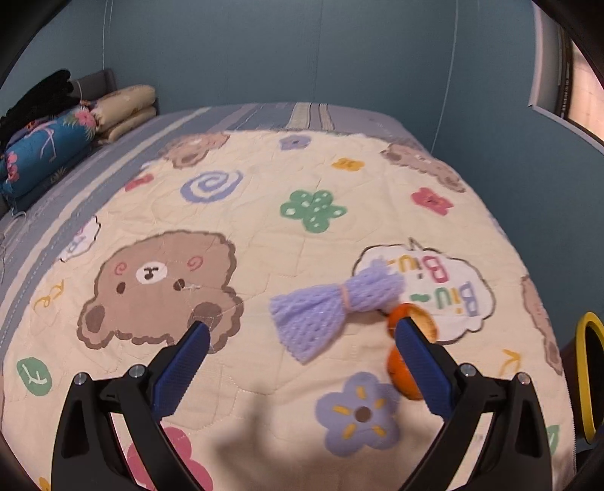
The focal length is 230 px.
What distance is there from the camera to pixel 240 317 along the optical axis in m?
0.220

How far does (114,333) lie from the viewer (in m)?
0.186

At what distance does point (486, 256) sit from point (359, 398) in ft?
0.947

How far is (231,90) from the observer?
1.229m

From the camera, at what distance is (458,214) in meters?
0.343

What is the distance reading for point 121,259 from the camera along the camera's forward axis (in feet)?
0.848

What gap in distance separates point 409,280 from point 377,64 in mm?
1466

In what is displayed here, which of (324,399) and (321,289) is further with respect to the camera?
(321,289)

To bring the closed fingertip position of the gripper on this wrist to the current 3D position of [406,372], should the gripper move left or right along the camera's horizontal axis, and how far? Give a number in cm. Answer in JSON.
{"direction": "right", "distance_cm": 8.8}

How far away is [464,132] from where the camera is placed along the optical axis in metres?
0.916

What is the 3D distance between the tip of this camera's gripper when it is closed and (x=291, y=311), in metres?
0.073

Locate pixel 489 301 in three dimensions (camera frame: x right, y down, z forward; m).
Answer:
(0.243, 0.059, 0.224)

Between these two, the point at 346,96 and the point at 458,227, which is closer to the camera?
the point at 458,227

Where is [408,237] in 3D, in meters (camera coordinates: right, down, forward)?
(0.152, -0.028, 0.306)

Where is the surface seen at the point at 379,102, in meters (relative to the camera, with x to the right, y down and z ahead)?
(0.500, -0.994, 1.195)

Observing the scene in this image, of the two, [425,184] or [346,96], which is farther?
[346,96]

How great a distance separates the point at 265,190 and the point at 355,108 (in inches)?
48.76

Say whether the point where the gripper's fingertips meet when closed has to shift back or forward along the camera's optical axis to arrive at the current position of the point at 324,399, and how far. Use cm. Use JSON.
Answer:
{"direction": "forward", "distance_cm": 3.9}

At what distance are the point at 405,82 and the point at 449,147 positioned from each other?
506mm

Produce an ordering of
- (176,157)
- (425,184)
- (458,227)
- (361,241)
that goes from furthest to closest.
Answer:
(176,157)
(425,184)
(458,227)
(361,241)

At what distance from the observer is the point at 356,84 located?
1136 mm

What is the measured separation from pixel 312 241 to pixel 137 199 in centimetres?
35.2

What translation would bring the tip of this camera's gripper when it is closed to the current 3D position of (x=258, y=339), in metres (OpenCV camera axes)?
(-0.040, 0.043, 0.075)

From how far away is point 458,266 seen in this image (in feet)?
0.872

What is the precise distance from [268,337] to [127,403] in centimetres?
16.7

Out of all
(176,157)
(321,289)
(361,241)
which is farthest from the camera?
(176,157)

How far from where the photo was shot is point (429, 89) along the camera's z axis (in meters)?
1.042
